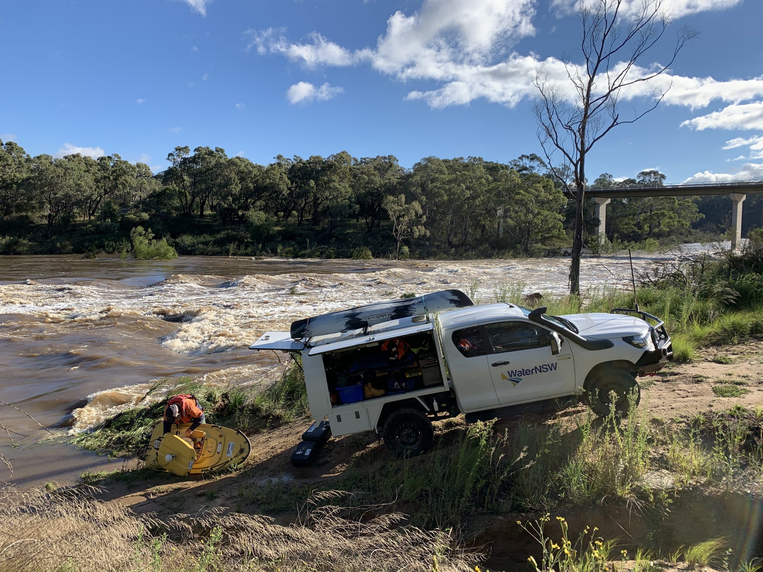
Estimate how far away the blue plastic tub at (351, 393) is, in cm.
643.8
